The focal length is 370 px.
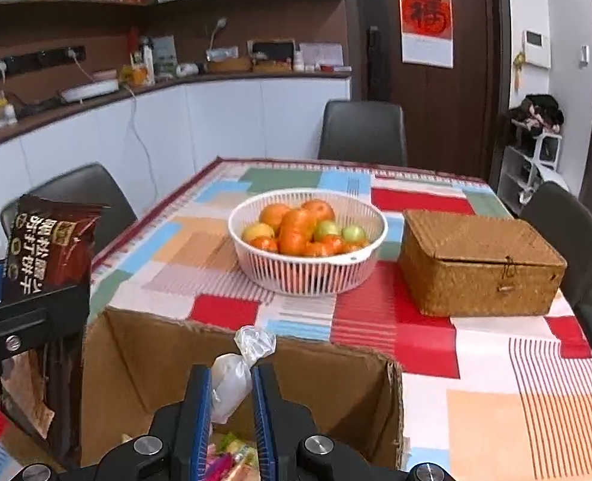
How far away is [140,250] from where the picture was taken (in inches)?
25.54

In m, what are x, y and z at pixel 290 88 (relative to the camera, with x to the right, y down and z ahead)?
(-0.005, -0.802, 1.835)

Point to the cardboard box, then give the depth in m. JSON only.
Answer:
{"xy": [130, 359], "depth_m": 0.294}

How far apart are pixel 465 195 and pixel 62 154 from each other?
1.277m

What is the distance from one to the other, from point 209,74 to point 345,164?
1218 mm

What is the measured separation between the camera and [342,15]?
1.845 metres

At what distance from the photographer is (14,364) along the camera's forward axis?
0.118 meters

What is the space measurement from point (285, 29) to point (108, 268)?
188.8 centimetres

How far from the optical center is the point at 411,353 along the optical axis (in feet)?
1.428

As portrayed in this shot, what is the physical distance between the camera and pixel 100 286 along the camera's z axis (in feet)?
1.778

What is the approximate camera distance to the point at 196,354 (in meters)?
0.270

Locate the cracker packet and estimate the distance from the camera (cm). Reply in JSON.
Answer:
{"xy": [45, 246], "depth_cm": 12.2}

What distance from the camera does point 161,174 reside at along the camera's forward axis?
5.719 feet

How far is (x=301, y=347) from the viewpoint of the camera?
246mm

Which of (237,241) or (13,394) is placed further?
(237,241)

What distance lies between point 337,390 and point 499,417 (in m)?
0.242

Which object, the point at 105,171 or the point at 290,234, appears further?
the point at 105,171

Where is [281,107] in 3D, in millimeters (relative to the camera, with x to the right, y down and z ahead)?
(-58, -709, 1892)

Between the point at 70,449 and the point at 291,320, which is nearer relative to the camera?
the point at 70,449
